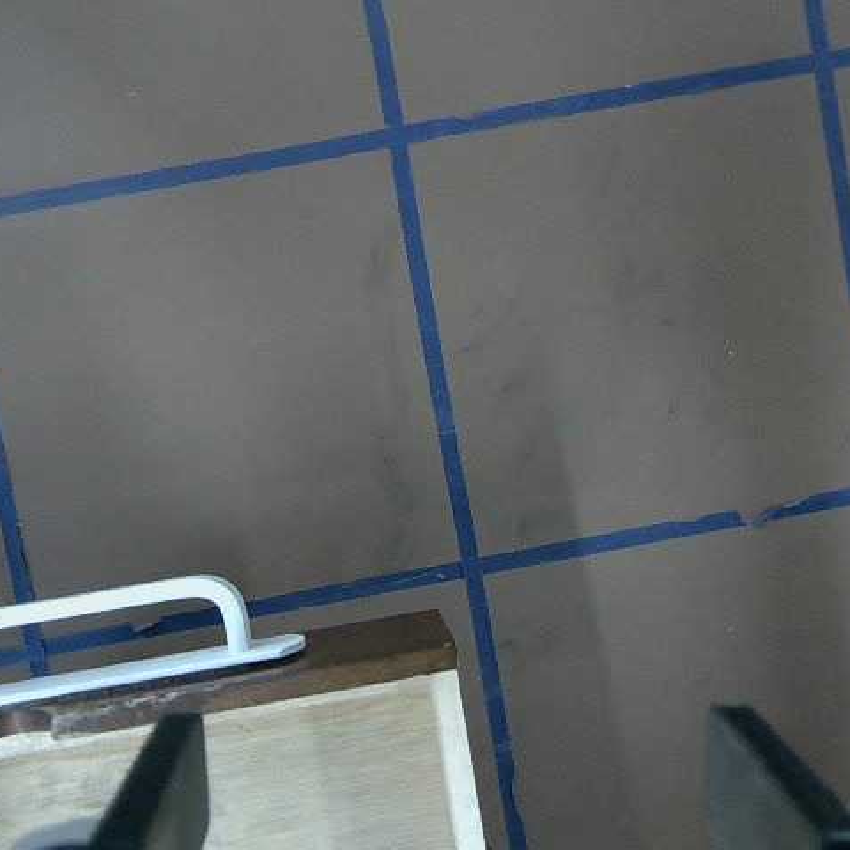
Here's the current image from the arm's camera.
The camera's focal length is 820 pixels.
Prompt: whats the distance gripper tips -> the handle at pixel (239, 650)
(in inches) Reply in plain English.
Response: Looks like 6.6 inches.

